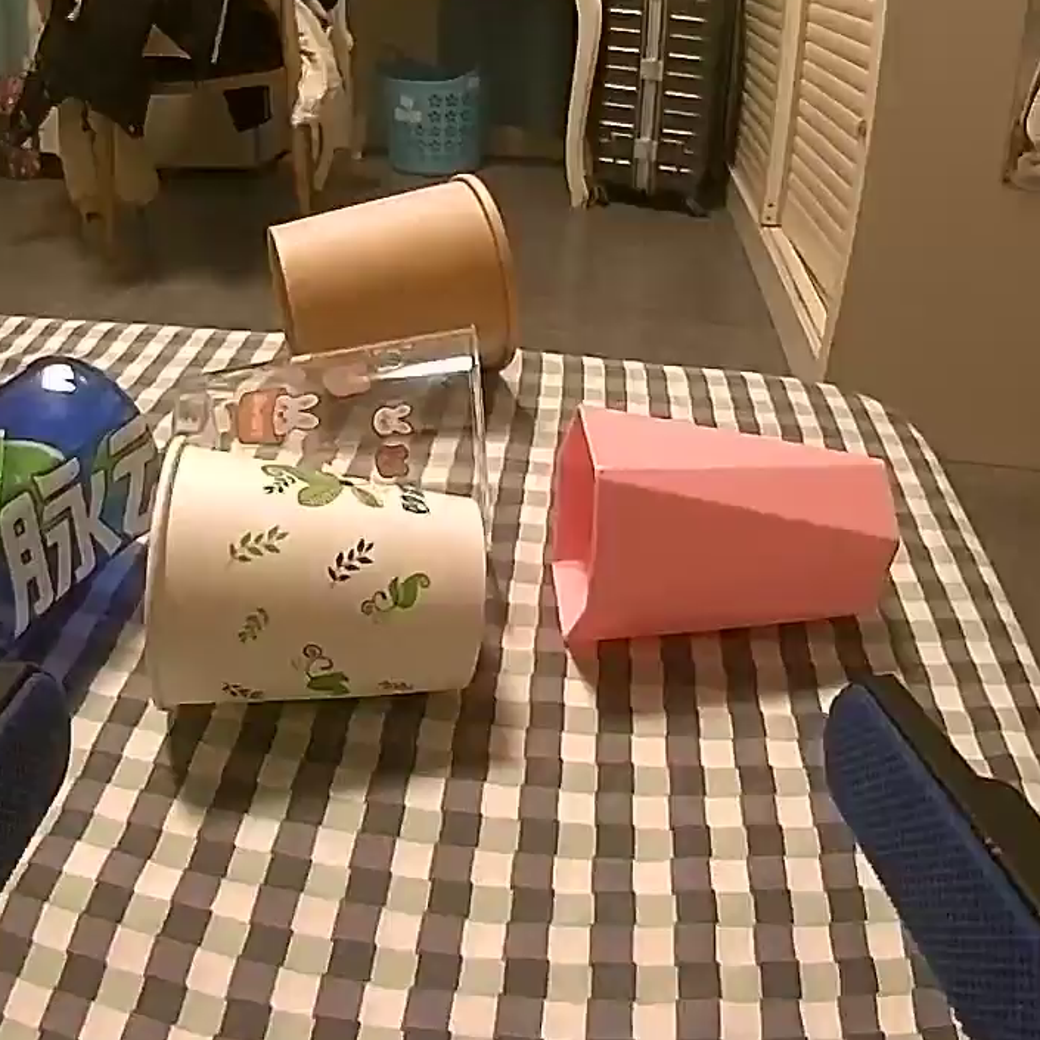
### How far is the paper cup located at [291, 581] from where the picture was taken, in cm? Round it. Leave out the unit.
21

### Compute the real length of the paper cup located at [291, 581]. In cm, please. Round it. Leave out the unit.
8

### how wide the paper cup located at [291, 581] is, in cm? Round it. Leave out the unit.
6

